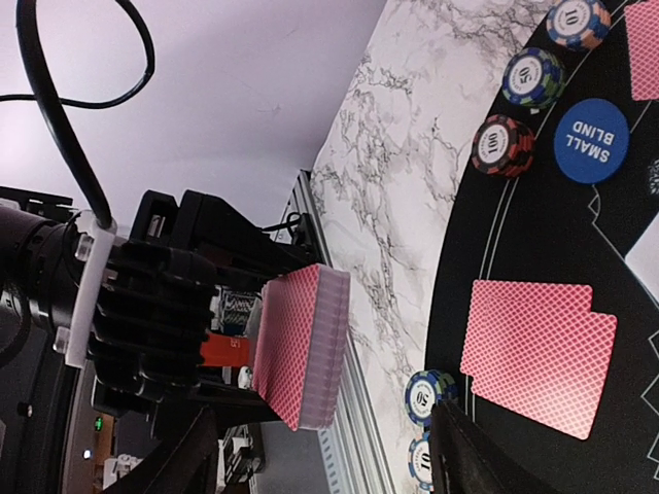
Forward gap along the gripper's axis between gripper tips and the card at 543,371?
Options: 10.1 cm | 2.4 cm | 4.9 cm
4.9 cm
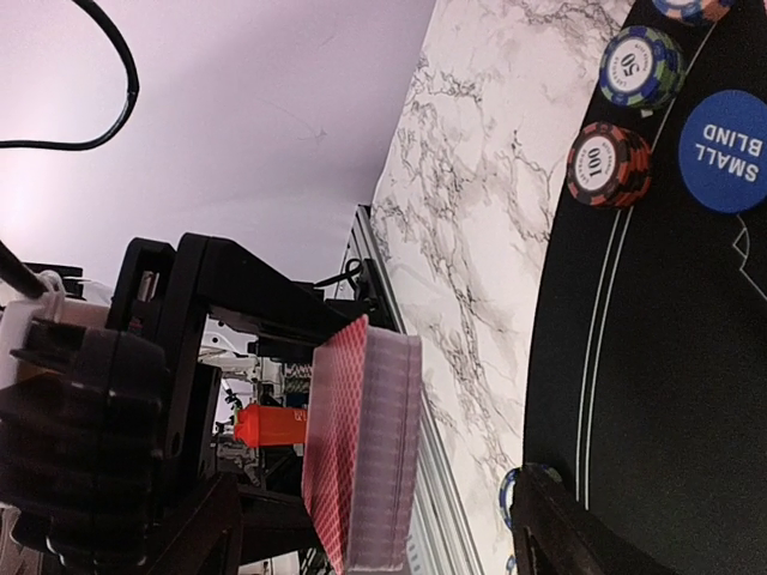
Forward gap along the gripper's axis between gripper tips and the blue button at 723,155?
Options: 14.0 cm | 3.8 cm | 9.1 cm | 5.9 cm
5.9 cm
